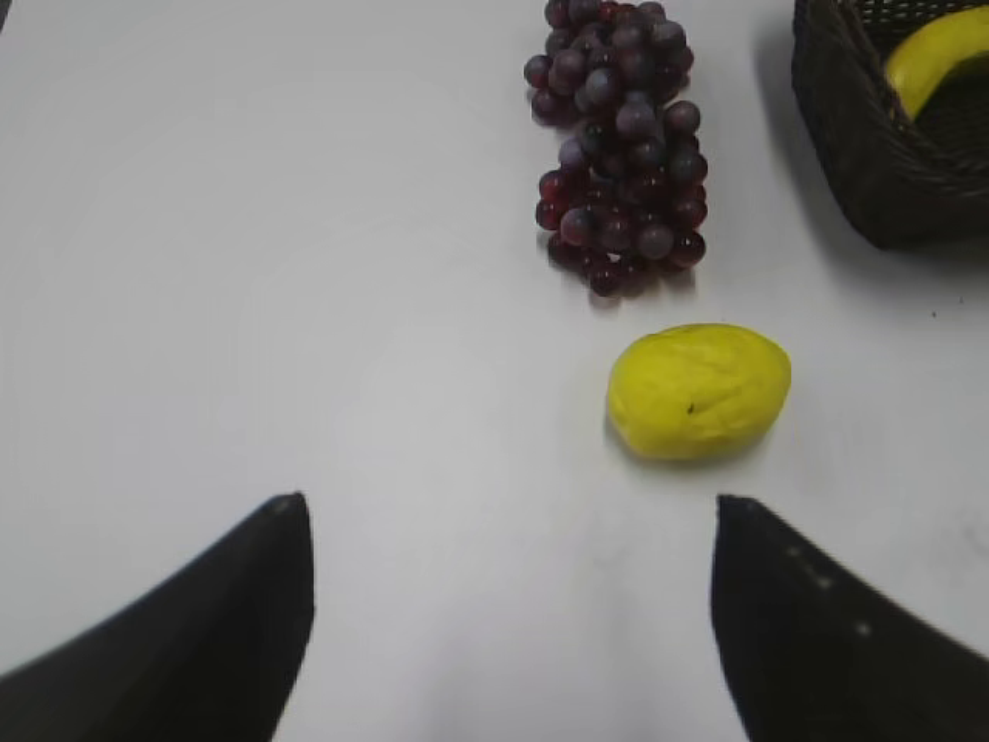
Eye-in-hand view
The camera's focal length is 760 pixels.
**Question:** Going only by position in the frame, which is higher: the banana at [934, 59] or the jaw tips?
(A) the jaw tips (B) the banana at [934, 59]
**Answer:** (B)

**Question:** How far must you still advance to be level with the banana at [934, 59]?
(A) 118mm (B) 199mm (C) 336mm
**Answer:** (C)

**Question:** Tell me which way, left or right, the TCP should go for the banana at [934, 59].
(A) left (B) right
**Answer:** (B)

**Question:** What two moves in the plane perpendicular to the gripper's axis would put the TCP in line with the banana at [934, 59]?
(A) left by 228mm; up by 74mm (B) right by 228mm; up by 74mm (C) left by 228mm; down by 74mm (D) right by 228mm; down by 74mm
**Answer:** (B)

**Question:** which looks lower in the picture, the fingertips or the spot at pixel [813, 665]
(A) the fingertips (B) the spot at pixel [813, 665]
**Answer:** (B)

